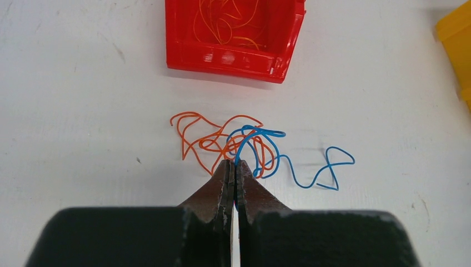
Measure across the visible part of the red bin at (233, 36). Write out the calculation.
Actual size ≈ 12.5 cm
Opposite edges: (166, 41), (296, 41)
Apparent size = 296 - 166 = 130 px
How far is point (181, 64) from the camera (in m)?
0.240
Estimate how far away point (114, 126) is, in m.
0.247
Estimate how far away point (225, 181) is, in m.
0.104
